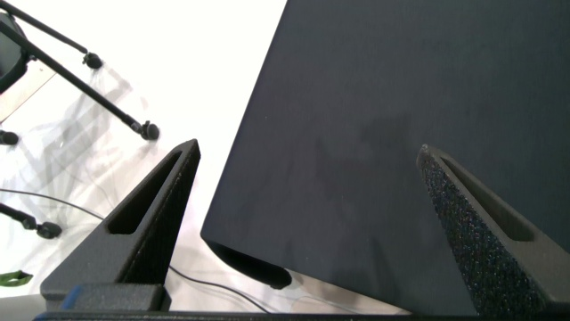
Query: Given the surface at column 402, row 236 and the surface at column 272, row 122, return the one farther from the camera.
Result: the surface at column 272, row 122
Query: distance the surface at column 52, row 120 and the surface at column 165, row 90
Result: approx. 730 mm
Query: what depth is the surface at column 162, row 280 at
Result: approx. 88 mm
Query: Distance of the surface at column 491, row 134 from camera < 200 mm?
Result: no
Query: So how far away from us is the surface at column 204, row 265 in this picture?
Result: approx. 1087 mm
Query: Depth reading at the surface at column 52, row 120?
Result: approx. 1577 mm
